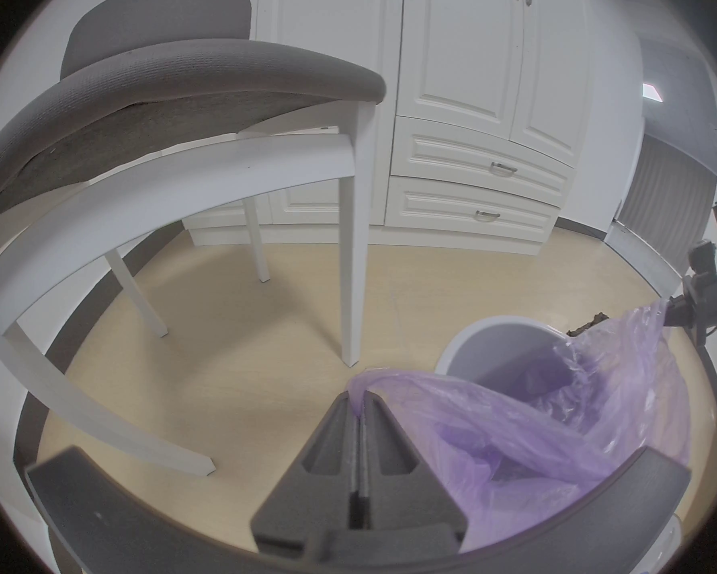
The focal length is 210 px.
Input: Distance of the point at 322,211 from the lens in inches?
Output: 27.1 inches
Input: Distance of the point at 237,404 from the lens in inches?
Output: 12.7 inches
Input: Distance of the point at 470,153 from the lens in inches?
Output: 21.7 inches
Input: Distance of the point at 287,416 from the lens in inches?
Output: 12.6 inches
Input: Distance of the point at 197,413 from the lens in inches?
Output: 11.6 inches
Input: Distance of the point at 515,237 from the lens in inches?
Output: 30.0 inches
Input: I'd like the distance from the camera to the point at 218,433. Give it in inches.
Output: 10.9 inches
